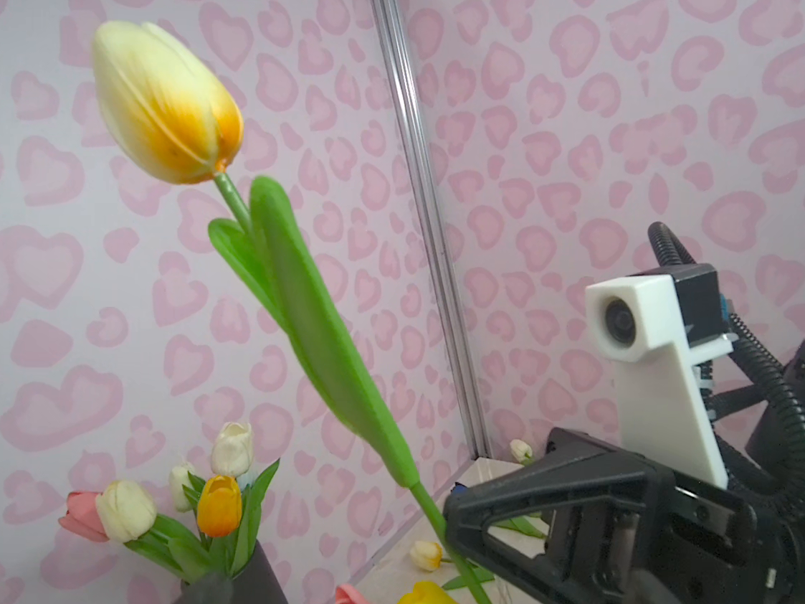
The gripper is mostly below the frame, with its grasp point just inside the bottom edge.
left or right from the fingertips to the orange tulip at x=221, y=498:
left
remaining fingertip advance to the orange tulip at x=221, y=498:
203 mm
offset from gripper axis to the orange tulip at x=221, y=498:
left: 143 mm / down: 178 mm
